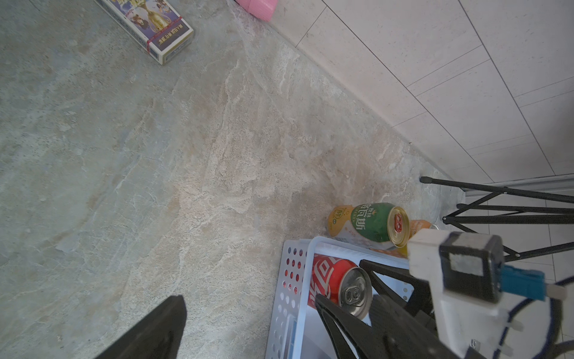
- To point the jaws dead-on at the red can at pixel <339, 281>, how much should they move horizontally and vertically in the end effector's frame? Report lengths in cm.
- It's 6.5 centimetres right and 8.9 centimetres down.
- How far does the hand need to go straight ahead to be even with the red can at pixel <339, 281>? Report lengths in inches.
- 3.4 inches forward.
